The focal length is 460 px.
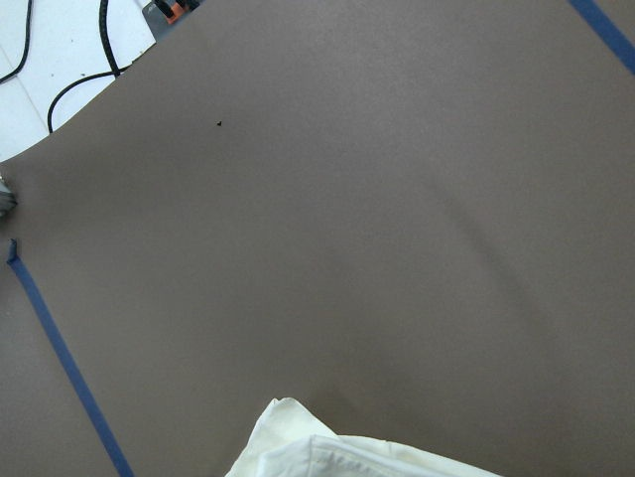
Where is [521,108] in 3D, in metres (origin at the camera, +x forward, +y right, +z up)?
(0.266, 0.117, 0.074)

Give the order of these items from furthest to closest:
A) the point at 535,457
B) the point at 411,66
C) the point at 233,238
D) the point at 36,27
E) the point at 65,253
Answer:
the point at 36,27 → the point at 65,253 → the point at 233,238 → the point at 411,66 → the point at 535,457

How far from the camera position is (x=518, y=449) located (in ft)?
0.832

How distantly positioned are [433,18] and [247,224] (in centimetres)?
17.3

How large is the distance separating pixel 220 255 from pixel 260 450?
0.403 feet

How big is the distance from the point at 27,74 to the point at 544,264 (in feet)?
1.719

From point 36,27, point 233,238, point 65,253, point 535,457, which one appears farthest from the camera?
point 36,27

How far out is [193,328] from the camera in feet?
1.002

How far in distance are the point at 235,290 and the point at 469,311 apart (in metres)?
0.146

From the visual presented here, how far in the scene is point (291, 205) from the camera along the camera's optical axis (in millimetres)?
295

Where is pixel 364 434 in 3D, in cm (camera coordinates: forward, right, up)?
(27.4, 2.7, -11.8)

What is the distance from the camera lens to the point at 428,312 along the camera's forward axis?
27.0 cm

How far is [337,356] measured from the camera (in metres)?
0.281

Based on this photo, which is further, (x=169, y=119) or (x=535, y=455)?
(x=169, y=119)

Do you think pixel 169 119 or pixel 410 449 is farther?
pixel 169 119

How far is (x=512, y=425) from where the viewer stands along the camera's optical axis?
25.5cm

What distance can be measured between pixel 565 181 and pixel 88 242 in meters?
0.313

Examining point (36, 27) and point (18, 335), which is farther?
point (36, 27)

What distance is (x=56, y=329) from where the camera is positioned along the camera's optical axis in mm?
330

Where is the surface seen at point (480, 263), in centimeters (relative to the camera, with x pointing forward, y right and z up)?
(26.5, 9.4, -1.5)

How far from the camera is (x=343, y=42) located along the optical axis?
0.294 meters

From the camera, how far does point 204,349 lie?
30.2 centimetres

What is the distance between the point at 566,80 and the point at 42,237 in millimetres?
365
